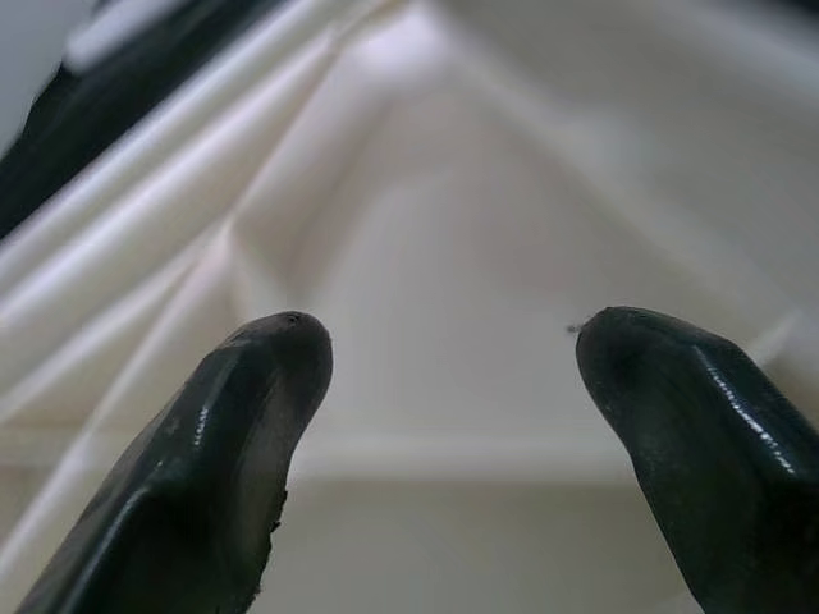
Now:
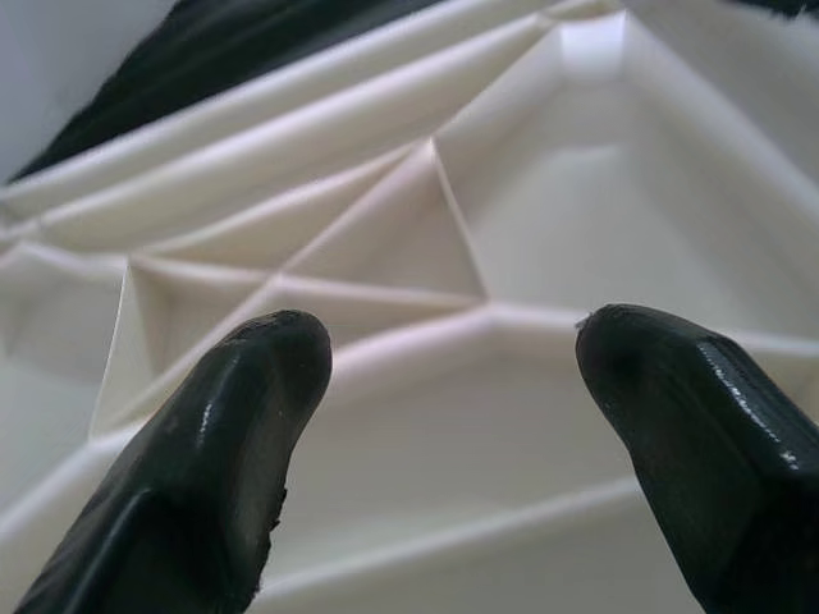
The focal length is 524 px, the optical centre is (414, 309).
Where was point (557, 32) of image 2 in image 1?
[351, 52]
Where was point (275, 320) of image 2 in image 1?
on the gripper
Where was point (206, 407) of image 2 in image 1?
on the gripper
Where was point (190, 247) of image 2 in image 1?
[6, 415]
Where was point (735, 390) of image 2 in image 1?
on the gripper
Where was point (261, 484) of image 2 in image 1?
on the gripper
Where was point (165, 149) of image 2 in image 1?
out of view
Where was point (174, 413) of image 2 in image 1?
on the gripper
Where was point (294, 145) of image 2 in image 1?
[99, 264]
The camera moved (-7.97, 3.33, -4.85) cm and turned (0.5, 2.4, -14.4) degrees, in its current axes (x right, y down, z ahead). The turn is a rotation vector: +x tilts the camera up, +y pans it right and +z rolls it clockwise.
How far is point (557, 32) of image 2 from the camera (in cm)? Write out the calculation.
Match in image 1: (351, 52)
Lens distortion: small
Without the rotation = (351, 52) rotated by (-0.5, -2.4, 14.4) degrees = (395, 46)
Disparity in x = 395 - 557 = -162 px
Pixels from centre = 395 - 414 = -19 px
Depth = (focal length * move right - pixels from centre * move ahead) / disparity = (524 * (-7.97) - (-19) * (-4.85)) / (-162) = (-4176.28 - 92.15) / (-162) = -4268.43 / (-162) = 26.3 cm
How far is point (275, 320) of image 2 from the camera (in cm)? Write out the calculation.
Match in image 1: it moves with the camera, so can't triangulate
Estimated depth: about 8.8 cm
